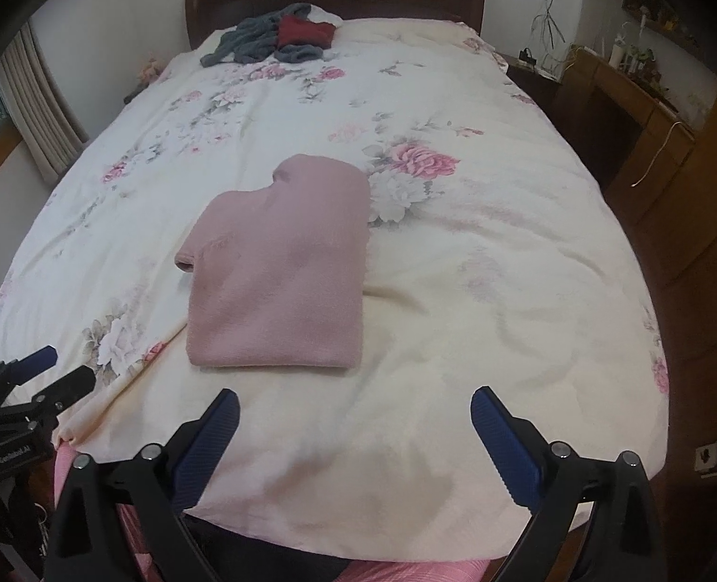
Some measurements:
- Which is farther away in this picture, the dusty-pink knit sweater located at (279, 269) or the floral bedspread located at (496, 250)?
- The floral bedspread is the more distant one.
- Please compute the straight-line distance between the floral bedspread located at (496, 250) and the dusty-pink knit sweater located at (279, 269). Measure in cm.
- Looks like 27.3 cm.
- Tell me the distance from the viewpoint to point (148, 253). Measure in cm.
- It's 39.1 cm away.
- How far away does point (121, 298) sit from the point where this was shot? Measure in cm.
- Depth: 34.1 cm.
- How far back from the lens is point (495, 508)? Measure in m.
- 0.199 m or so.
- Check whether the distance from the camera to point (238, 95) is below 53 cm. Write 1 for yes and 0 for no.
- 0
